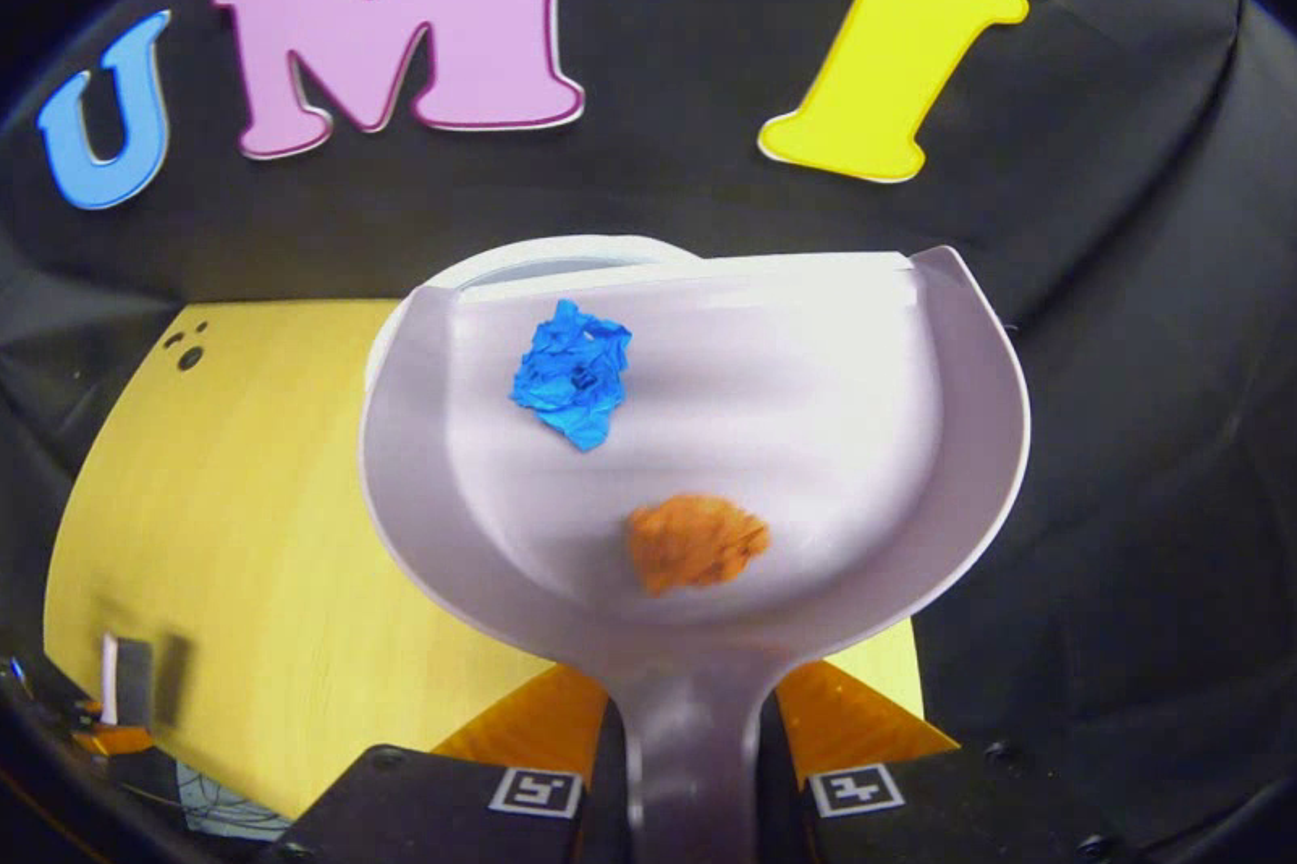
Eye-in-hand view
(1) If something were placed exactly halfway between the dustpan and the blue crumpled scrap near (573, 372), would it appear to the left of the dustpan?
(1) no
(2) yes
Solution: (2)
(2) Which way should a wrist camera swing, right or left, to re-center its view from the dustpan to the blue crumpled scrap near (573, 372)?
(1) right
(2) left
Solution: (2)
